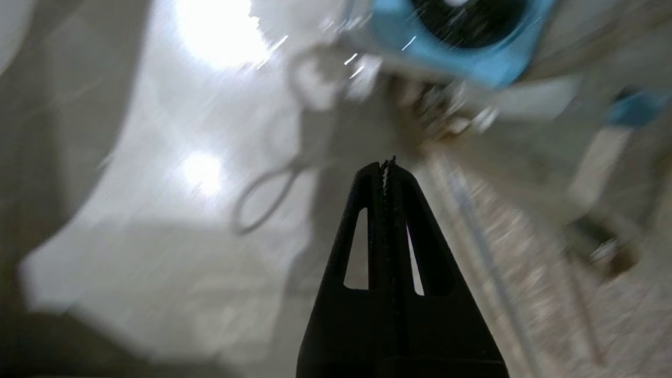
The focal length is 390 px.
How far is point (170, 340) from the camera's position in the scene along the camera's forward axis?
1.558 feet

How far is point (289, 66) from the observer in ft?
1.259

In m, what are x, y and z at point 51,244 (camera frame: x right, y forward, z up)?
(-0.301, 0.412, -0.059)

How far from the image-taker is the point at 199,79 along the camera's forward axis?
1.225 ft

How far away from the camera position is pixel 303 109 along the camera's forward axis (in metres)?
0.402

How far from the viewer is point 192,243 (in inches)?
17.08

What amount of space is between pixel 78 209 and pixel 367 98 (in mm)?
318

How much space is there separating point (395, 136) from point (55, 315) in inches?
17.07

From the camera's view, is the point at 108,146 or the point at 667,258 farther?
the point at 667,258

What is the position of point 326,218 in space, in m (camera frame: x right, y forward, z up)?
(-0.012, 0.452, -0.034)

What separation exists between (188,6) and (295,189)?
0.203 meters

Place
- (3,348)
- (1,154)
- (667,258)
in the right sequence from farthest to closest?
(667,258) → (3,348) → (1,154)

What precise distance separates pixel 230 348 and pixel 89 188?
0.832 ft

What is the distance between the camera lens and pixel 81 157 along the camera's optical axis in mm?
381

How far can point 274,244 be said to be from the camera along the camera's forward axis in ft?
1.483

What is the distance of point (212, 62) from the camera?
1.214ft

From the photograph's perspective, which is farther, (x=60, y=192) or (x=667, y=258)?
(x=667, y=258)

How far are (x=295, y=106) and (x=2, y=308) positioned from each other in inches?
15.40

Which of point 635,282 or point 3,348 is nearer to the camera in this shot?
point 3,348

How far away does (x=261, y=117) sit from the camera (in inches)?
15.65

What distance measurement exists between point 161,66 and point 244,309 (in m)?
0.289

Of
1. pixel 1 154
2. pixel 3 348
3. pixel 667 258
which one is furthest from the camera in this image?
pixel 667 258

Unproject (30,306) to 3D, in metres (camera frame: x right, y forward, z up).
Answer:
(-0.340, 0.432, -0.131)
